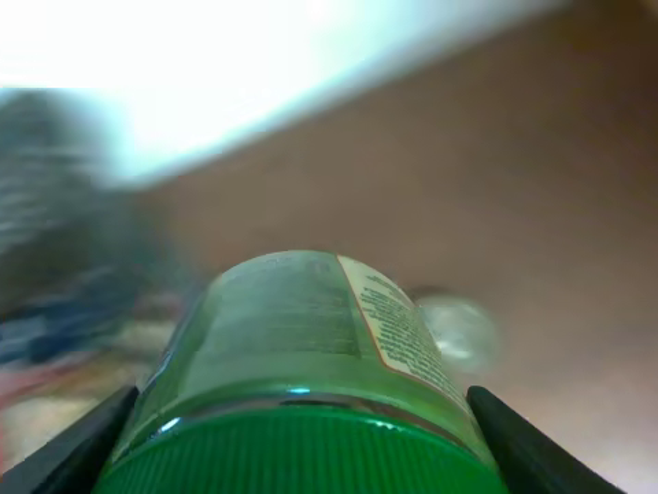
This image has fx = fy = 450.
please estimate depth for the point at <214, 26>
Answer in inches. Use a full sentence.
Measured from the camera, the point at <214, 26> is 17.1 in away.

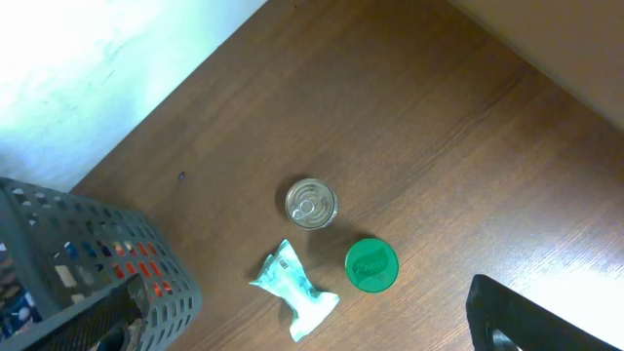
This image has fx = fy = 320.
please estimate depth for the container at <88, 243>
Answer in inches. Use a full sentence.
Measured from the camera, the container at <88, 243> is 14.0 in away.

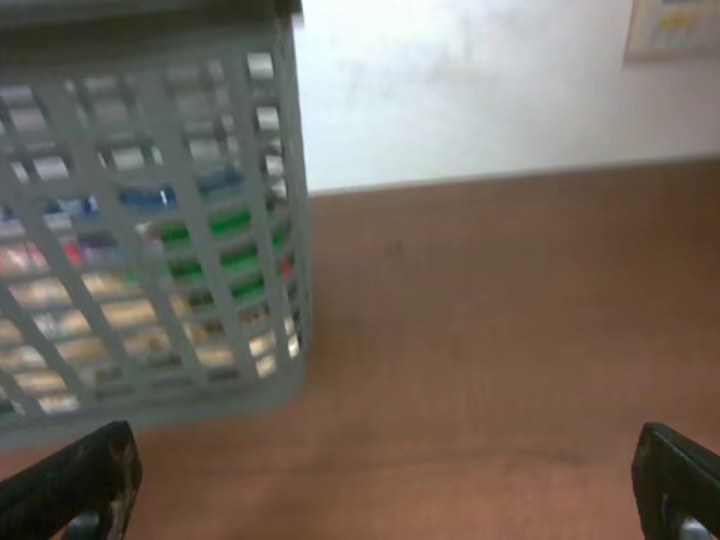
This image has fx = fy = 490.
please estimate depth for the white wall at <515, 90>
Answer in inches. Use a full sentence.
Measured from the camera, the white wall at <515, 90> is 22.8 in away.

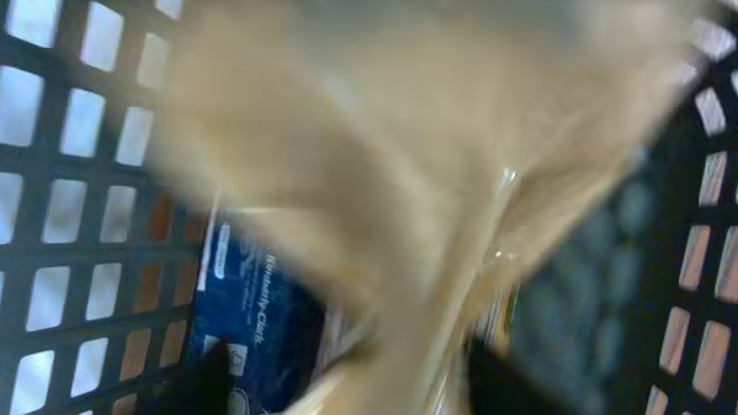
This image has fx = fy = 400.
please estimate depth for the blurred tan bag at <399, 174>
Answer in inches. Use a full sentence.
Measured from the camera, the blurred tan bag at <399, 174> is 6.9 in away.

